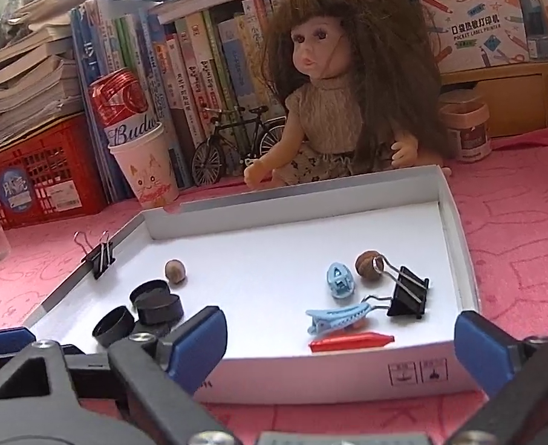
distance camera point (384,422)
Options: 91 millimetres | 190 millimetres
190 millimetres

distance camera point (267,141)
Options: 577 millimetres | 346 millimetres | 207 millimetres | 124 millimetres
577 millimetres

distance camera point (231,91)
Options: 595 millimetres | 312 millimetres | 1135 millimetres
595 millimetres

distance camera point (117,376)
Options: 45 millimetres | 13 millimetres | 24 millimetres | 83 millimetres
83 millimetres

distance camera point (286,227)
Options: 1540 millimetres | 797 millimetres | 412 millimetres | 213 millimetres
412 millimetres

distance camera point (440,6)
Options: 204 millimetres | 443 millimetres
443 millimetres

